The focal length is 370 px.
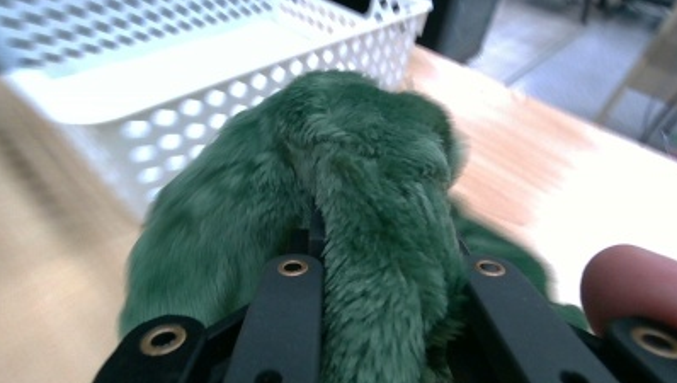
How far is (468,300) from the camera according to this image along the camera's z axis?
0.222ft

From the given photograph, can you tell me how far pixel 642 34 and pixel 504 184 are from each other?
3008 mm

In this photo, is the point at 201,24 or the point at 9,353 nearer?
the point at 9,353

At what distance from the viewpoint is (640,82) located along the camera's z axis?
128.3 cm

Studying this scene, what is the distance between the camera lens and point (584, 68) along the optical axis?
1.934 metres

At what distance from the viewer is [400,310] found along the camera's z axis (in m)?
0.065

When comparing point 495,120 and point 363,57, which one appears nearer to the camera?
point 363,57

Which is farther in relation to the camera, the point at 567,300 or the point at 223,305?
the point at 567,300

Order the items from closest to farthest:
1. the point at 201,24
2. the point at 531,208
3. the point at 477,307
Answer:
1. the point at 477,307
2. the point at 531,208
3. the point at 201,24

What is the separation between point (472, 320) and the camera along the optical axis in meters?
0.066

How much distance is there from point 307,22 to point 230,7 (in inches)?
3.35

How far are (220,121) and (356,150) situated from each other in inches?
5.59

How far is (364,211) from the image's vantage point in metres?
0.077

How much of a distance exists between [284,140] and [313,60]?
154 mm

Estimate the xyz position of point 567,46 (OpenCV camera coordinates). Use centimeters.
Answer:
(133.1, -84.2, 212.8)

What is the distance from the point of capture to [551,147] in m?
0.311

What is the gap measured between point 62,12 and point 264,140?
306mm

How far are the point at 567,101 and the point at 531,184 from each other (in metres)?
1.707

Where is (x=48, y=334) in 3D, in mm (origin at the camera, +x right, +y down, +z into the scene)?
(-133, 66, 169)

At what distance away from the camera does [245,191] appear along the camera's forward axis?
97mm

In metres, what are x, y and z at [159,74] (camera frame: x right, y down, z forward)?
(-0.167, -0.109, 0.341)

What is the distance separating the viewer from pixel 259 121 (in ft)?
0.357

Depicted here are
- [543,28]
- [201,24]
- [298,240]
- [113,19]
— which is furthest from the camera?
[543,28]
